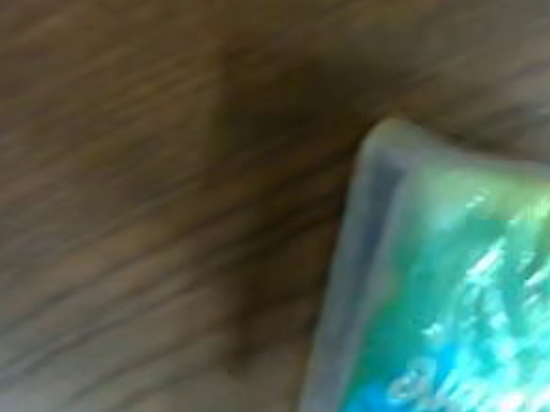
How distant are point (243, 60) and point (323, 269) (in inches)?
1.43

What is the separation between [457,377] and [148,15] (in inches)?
2.85

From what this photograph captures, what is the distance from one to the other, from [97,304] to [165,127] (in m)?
0.031

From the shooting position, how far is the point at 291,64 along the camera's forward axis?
96mm

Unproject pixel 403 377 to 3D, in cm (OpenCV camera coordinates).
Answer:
(2.1, 2.7, 9.3)

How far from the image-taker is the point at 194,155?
98 millimetres

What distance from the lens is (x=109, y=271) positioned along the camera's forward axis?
0.334 ft

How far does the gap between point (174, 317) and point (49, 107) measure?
3.8 cm

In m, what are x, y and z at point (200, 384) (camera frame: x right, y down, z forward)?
(-0.013, 0.032, 0.108)

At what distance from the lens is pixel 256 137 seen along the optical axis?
0.098 metres

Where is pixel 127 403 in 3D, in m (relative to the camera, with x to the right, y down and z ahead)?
(-0.026, 0.035, 0.108)

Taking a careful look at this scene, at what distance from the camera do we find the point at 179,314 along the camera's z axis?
0.343 ft

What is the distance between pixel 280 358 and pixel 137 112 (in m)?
0.048

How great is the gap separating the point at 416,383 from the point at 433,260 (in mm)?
20

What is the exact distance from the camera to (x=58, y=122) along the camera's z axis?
3.76 inches

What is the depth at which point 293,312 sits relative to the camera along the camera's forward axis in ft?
0.347

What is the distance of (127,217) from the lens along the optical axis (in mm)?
100

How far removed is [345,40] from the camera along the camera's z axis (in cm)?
9.5
